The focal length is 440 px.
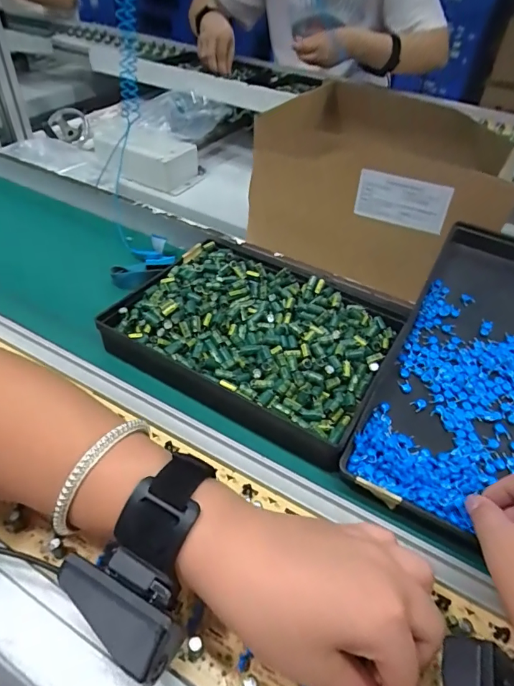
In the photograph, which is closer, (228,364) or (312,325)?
(228,364)

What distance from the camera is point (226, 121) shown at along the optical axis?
1006 millimetres

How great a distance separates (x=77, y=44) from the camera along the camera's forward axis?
1.337 m

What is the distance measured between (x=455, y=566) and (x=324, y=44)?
0.987 meters

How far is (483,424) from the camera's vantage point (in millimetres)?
331

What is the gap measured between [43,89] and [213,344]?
136.0 cm

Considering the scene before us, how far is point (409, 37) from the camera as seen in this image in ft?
3.284

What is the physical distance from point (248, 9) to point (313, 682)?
1408 millimetres

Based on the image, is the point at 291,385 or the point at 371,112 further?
the point at 371,112

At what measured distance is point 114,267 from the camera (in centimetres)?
45.9

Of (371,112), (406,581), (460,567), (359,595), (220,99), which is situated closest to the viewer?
(359,595)

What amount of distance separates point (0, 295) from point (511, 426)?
472 millimetres

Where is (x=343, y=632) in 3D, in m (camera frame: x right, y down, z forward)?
(0.039, 0.129, 0.197)

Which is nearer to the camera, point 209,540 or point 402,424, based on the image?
point 209,540

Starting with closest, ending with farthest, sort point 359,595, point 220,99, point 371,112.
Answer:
point 359,595
point 371,112
point 220,99

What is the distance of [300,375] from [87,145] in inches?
34.94

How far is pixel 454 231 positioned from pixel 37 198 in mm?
530

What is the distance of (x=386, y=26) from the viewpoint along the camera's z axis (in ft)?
3.670

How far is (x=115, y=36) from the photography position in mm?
1220

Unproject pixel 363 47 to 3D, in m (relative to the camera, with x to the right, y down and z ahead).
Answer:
(0.231, -0.642, 0.956)

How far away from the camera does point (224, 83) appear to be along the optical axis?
890mm

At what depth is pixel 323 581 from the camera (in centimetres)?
20.4

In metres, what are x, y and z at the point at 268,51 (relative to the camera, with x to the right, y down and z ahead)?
(0.038, -0.958, 1.446)
